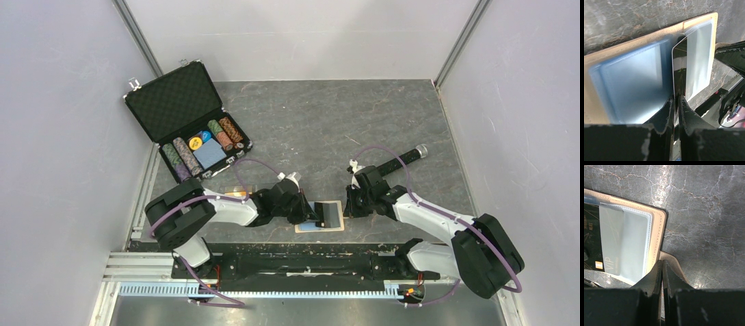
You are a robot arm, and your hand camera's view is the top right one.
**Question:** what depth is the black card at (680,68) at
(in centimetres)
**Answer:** roughly 14.5 centimetres

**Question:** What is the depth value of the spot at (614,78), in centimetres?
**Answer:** roughly 10.4 centimetres

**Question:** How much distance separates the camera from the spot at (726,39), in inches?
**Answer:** roughly 8.1 inches

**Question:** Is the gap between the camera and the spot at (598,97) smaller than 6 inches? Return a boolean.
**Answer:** true

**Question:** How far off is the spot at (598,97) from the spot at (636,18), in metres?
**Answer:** roughly 0.059 metres

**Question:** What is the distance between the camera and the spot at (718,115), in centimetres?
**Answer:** roughly 32.2 centimetres

